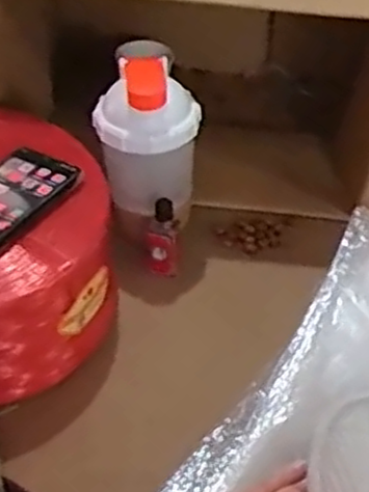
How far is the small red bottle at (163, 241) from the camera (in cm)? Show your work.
Edge pixels: (161, 198), (161, 275)
True size ≈ 7.6 cm
Apparent size = 275 - 198 = 77 px
Focal length ≈ 750 px
Depth = focal length * true size / apparent size = 750 * 7.6 / 77 = 74.0 cm
